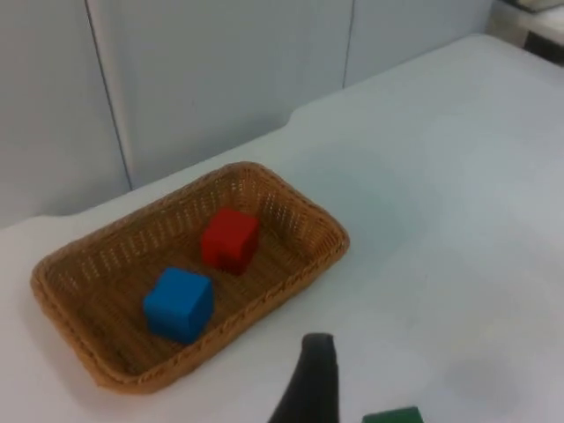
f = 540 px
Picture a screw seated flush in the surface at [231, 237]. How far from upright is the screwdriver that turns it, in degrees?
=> 3°.
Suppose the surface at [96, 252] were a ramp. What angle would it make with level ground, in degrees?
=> 74°.
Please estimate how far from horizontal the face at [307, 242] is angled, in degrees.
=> 71°.
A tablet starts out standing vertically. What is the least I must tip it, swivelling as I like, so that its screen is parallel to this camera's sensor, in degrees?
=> 43°.
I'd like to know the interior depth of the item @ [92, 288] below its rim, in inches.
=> 2.2 inches.
